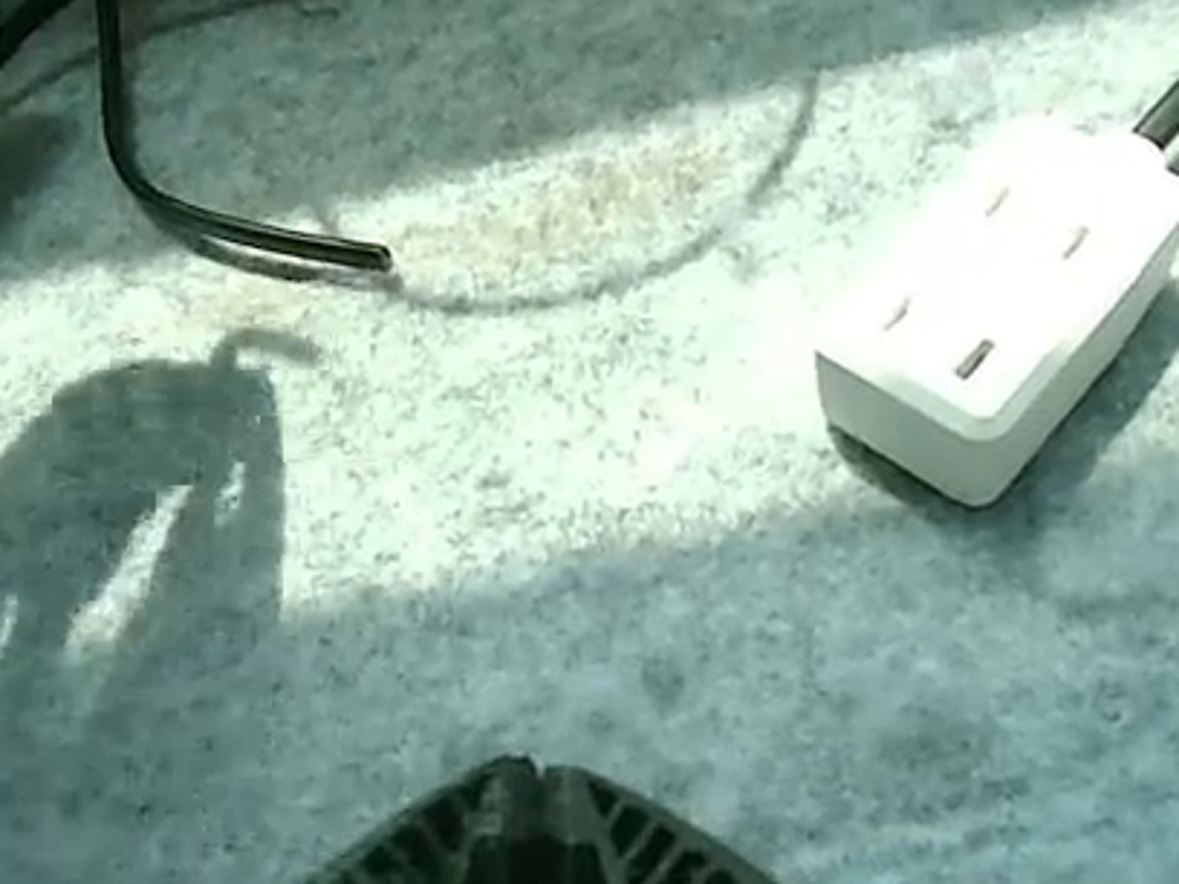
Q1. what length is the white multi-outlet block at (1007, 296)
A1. 5.7 cm

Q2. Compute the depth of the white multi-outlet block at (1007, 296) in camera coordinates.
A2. 16.5 cm

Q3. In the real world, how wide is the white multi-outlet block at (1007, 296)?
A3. 3.1 cm

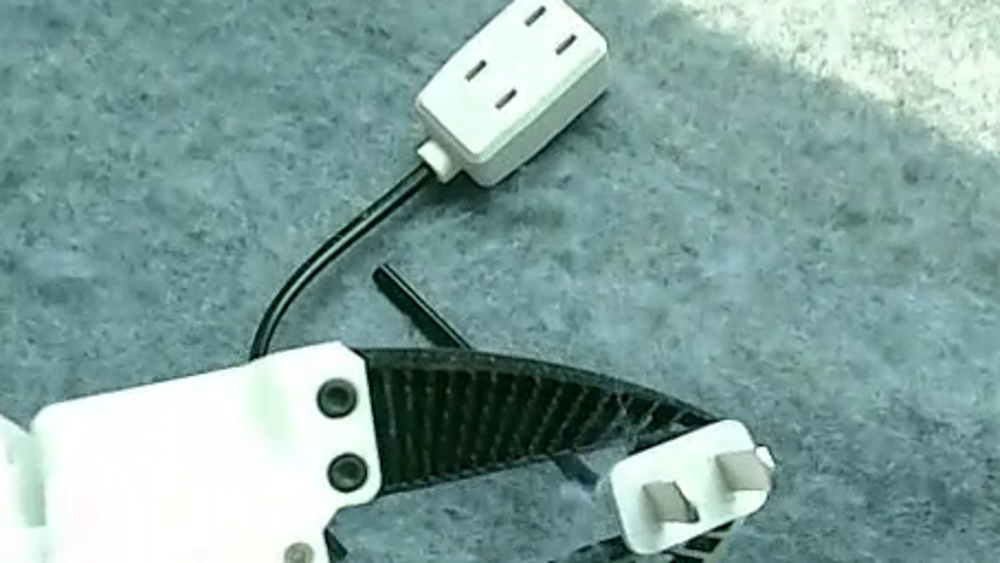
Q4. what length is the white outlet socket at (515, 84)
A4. 5.7 cm

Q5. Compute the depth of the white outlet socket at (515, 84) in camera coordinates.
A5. 26.5 cm

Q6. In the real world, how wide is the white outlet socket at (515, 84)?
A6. 3.4 cm

